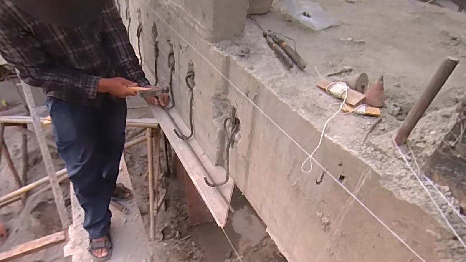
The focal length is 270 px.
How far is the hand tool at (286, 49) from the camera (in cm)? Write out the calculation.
Opposite edges: (265, 31), (302, 70)
Real size across the line of sight ≈ 13.4 cm
Apparent size = √((302 − 265)² + (70 − 31)²) = 54 px
Depth = focal length × real size / apparent size = 270 × 13.4 / 54 = 67.0 cm
